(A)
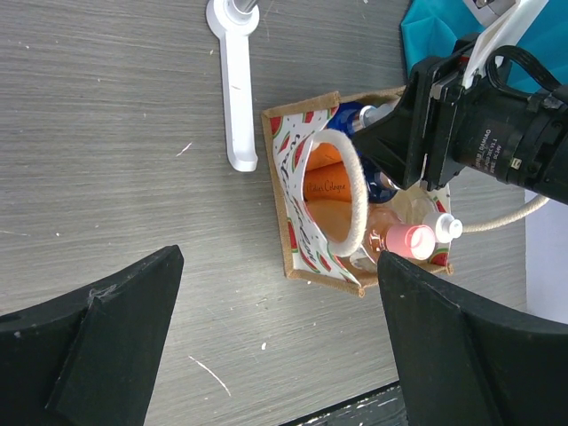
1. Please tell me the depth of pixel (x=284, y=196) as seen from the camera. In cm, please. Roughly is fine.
43 cm
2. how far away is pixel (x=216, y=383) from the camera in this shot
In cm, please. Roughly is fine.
43 cm
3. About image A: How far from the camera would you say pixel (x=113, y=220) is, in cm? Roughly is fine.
38 cm
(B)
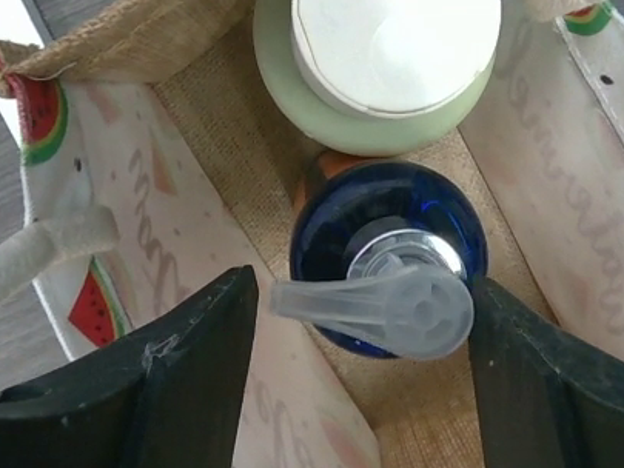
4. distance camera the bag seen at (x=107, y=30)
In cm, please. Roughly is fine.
14 cm
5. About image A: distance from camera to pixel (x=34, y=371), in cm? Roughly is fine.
6 cm
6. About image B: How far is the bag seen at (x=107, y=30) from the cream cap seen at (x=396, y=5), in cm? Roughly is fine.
7 cm
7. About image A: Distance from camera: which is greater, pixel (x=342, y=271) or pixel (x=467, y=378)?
pixel (x=342, y=271)
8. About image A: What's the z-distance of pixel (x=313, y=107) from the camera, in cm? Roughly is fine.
34 cm
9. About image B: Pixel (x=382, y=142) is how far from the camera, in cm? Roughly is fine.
16 cm
